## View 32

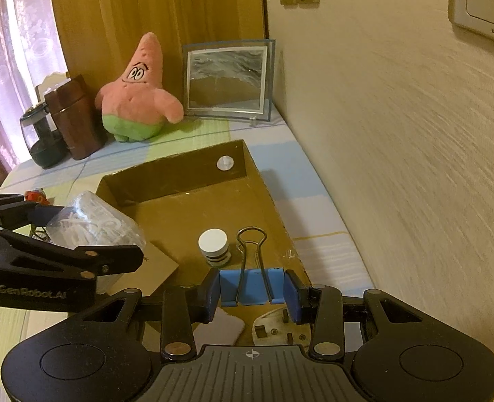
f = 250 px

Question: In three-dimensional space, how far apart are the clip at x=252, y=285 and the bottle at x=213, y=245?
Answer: Approximately 14.0 cm.

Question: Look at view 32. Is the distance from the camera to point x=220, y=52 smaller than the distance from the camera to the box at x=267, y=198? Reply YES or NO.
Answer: NO.

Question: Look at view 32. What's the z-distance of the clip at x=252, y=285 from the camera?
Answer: Roughly 12.5 cm from the viewpoint.

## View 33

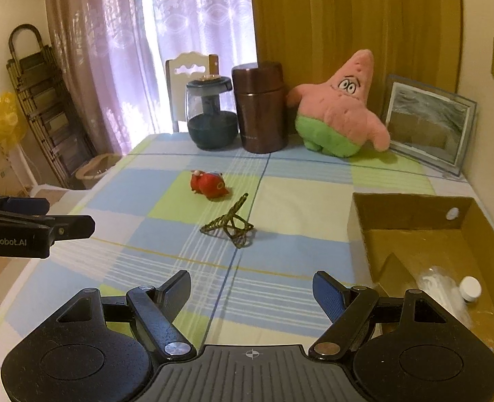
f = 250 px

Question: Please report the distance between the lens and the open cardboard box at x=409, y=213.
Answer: I'd say 31.2 cm.

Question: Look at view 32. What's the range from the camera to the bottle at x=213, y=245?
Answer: That's 26.0 cm.

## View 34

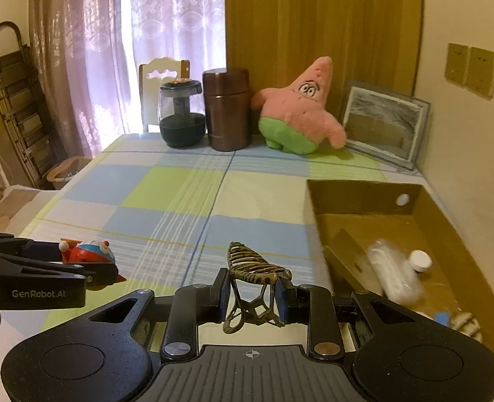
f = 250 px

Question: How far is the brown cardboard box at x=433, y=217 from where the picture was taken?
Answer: I'd estimate 32.3 cm.

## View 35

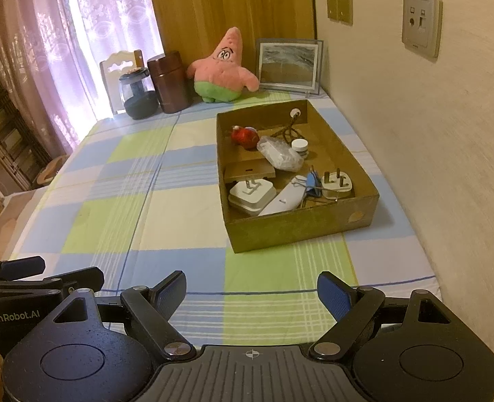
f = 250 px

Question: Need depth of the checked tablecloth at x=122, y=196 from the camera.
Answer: The depth is 50.1 cm.

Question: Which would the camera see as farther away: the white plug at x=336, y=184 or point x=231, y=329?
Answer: Probably the white plug at x=336, y=184.

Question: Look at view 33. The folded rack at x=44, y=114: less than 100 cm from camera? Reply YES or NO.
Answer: NO.

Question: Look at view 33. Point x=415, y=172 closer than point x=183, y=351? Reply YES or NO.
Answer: NO.

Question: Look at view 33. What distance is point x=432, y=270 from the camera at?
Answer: Looks like 22.5 cm.

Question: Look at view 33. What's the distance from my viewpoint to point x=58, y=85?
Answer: Point x=58, y=85 sits about 157.7 cm away.

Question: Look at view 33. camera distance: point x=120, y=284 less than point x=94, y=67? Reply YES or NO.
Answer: YES.

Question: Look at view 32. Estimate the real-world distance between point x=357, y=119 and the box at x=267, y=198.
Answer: About 12.9 cm apart.

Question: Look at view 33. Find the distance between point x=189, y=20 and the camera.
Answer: 119.0 cm, roughly.

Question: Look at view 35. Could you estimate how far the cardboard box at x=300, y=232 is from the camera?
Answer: Looks like 34.0 cm.

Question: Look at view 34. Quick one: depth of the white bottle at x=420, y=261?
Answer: Depth: 26.9 cm.

